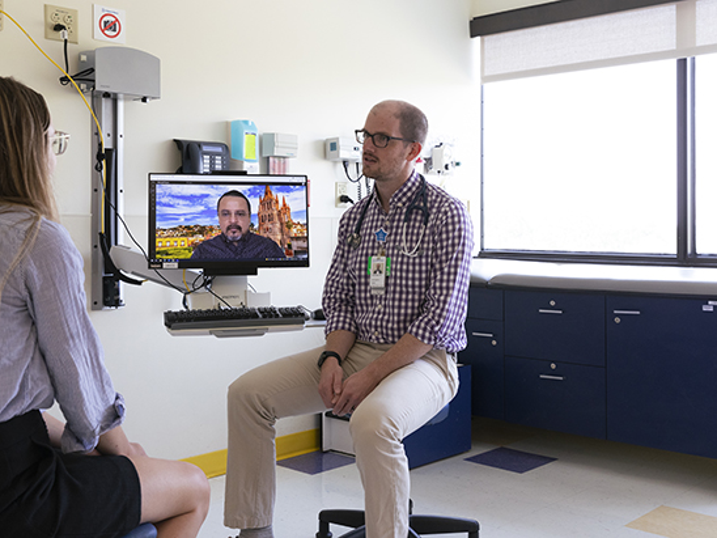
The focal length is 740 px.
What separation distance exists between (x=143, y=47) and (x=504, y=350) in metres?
2.01

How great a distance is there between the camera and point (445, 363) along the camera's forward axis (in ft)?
6.76

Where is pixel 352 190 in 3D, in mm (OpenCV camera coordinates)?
(-29, -379, 3584)

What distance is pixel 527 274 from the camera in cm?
332

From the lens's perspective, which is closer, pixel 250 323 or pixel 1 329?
pixel 1 329

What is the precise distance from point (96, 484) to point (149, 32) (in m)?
2.06

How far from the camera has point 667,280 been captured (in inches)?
114

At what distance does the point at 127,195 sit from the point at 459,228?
54.9 inches

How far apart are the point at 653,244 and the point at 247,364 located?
2.11 meters

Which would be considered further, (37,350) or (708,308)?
(708,308)

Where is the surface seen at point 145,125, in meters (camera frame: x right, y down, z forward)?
(-0.81, -0.55, 2.83)

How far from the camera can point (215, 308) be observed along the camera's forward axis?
2.34 metres

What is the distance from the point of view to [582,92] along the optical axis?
396cm

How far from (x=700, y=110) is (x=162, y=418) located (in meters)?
2.83

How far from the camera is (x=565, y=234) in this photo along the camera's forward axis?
4.06 m

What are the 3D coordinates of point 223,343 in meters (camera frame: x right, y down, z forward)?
(-0.57, 0.32, 3.14)

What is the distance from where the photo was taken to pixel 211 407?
3091mm

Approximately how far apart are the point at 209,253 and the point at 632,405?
1819 millimetres

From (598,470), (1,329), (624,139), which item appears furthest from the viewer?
(624,139)

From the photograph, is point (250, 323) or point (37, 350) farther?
point (250, 323)

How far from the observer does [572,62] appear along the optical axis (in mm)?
3910

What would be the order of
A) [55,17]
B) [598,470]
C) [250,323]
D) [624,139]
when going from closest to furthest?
[250,323], [55,17], [598,470], [624,139]

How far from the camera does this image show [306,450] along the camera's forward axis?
11.3ft
